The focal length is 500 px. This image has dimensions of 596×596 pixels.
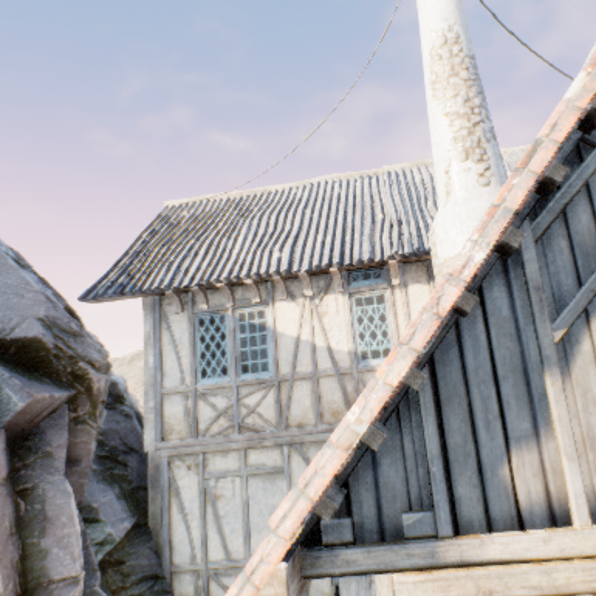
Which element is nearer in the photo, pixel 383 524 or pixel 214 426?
pixel 383 524

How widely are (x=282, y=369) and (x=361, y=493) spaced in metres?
6.75

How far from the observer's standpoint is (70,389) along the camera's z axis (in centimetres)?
685

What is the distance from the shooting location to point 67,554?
5976 mm

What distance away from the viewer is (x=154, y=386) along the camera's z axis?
9.87 metres

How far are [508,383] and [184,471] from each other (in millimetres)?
8072

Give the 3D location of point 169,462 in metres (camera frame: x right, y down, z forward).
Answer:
(-2.24, 2.89, 9.58)

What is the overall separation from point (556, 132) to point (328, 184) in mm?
10492

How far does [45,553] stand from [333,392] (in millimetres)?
4686

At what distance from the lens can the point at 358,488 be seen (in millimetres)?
2597

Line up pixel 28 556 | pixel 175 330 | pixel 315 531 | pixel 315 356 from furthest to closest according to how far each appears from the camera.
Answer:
pixel 175 330
pixel 315 356
pixel 28 556
pixel 315 531

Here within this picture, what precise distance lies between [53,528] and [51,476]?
589mm

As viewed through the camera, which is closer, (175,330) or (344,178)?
(175,330)

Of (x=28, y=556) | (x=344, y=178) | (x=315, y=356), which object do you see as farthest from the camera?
(x=344, y=178)

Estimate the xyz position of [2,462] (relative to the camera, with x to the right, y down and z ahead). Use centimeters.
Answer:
(-296, 163, 562)

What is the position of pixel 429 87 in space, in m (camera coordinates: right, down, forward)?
(2.43, -3.87, 8.54)

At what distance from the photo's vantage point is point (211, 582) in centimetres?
913

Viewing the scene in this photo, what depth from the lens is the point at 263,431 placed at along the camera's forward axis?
9.23 meters

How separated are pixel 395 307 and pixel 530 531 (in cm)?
671

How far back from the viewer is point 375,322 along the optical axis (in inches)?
355

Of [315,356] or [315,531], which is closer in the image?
[315,531]

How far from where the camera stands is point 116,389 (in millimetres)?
10270

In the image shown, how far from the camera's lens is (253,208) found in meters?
12.0
